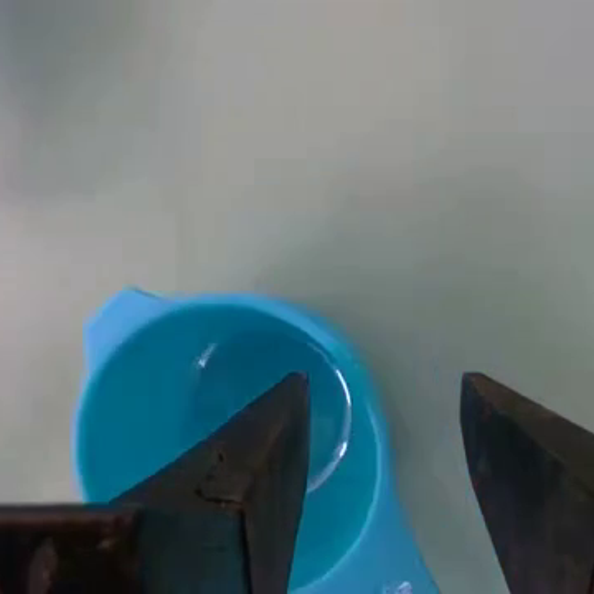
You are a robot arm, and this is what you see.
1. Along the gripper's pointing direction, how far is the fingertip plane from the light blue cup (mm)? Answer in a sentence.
The light blue cup lies ahead of the gripper tips, along the gripper axis, by 38 mm.
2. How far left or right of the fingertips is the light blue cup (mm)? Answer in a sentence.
Taken left-right from the claw, the light blue cup is located 52 mm to the left.
